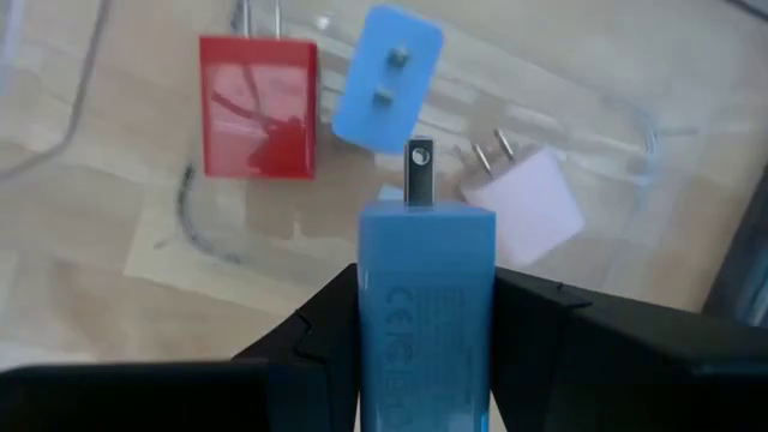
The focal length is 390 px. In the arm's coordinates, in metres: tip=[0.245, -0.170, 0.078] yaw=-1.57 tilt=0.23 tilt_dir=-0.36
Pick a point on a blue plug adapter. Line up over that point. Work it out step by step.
Blue plug adapter: pixel (426, 313)
Going straight down, the gripper lands at: (420, 280)
Error right in the image ≈ -0.004 m
Error up in the image ≈ 0.002 m
Image right, in the arm's axes = (cos(yaw), sin(yaw)) = (cos(-1.57), sin(-1.57)) = (0.001, -1.000)
Image up, in the arm's axes = (-sin(yaw), cos(yaw)) = (1.000, 0.001)
Move = error right · image right + error up · image up = -0.004 · (0.001, -1.000) + 0.002 · (1.000, 0.001) = (0.002, 0.004) m
Goal = tip + move = (0.245, -0.170) + (0.002, 0.004) = (0.247, -0.166) m
Length of the move = √(0.002² + 0.004²) = 0.004 m
Lined up before the move (within 0.02 m)? 0.004 < 0.02, so yes
